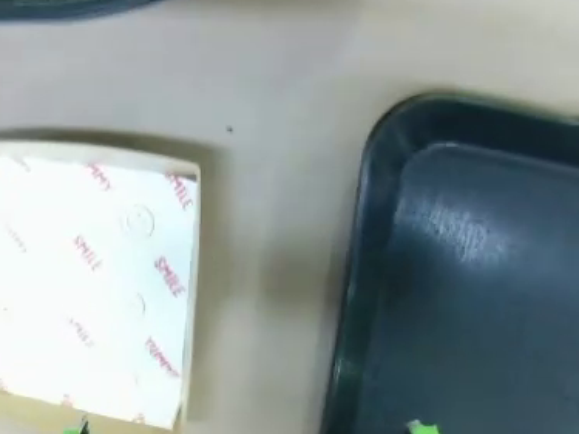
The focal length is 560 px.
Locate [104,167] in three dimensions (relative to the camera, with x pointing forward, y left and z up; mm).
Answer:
(256, 87, 25)

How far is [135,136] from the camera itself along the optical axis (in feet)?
0.846

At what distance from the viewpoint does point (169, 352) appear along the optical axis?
0.886 feet

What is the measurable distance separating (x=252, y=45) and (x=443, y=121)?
0.091 m

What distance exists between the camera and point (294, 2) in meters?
0.242

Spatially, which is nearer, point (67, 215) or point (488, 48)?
point (488, 48)

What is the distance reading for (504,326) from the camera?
250 mm

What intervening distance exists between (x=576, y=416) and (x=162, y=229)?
0.232 metres

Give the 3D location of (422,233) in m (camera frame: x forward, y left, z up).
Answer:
(0.247, -0.060, -0.007)

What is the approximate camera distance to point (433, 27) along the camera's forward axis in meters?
0.238

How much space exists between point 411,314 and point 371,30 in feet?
0.427

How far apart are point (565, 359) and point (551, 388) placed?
0.055 ft

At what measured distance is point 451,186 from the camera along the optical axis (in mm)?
243

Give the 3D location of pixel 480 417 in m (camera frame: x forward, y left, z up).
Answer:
(0.258, -0.098, -0.098)

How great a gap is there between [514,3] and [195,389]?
9.71 inches

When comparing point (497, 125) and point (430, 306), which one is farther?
point (430, 306)

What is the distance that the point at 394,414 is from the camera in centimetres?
26.2

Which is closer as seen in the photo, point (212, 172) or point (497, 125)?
point (497, 125)

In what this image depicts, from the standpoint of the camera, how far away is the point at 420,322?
0.253 metres

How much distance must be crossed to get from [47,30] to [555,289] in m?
0.277

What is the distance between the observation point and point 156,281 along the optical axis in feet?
0.868
